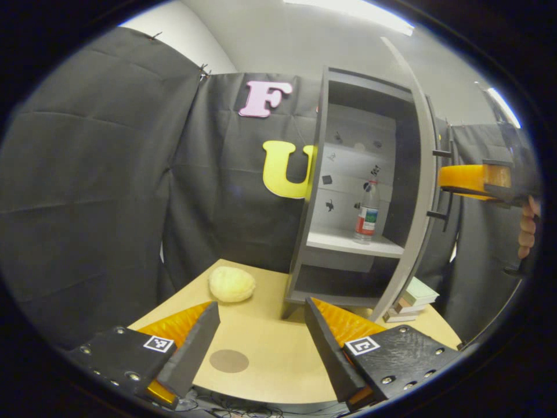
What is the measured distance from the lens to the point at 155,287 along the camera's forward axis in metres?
0.814

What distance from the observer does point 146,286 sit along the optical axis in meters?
0.758

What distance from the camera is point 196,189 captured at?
887 mm

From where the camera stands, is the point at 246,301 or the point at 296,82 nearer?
the point at 246,301

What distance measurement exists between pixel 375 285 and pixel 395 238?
224 millimetres

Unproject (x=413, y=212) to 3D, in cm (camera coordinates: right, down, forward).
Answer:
(45.4, 1.0, 50.1)

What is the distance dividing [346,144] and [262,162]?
41.0cm

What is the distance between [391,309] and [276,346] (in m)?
0.377

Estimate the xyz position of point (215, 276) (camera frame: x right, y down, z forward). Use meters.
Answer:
(-0.222, 0.275, 0.595)

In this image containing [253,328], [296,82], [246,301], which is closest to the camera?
[253,328]

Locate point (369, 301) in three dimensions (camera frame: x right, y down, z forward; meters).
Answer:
(0.318, 0.348, 0.502)

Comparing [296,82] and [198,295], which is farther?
[296,82]

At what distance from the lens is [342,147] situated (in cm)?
70.8

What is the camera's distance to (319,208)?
0.742 meters

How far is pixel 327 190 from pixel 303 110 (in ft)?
1.764

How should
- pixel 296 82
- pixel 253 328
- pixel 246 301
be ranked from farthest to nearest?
pixel 296 82 > pixel 246 301 > pixel 253 328

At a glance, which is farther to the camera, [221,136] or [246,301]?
[221,136]

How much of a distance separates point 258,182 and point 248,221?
0.221m

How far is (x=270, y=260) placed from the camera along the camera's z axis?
0.915 m

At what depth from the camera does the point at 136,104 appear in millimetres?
527

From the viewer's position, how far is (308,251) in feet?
2.398

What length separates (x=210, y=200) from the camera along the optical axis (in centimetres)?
89.3

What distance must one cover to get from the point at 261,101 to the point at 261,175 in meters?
0.497
